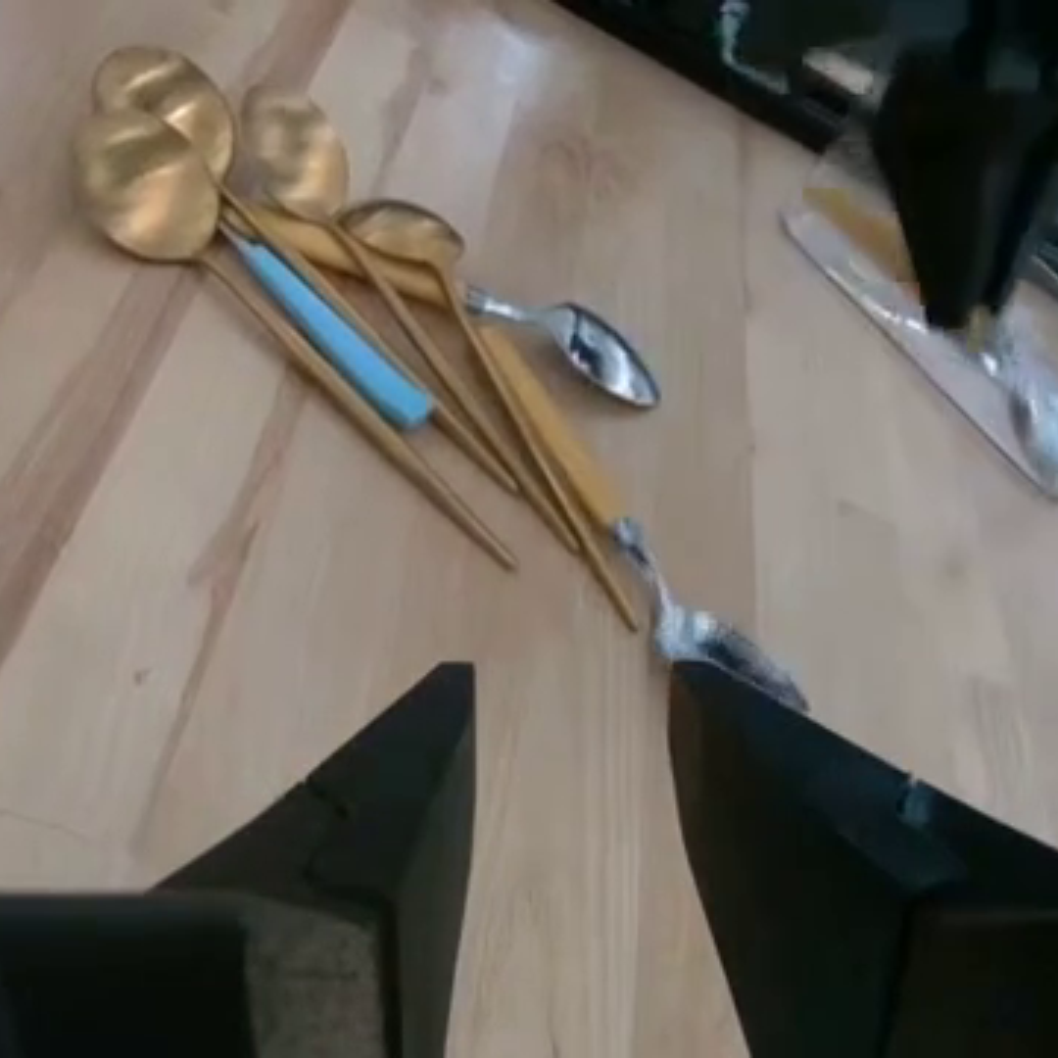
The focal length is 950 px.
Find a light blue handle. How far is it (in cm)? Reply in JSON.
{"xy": [404, 407], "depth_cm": 32.8}
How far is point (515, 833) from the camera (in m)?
0.270
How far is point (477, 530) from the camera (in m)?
0.322
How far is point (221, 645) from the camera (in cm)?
26.2
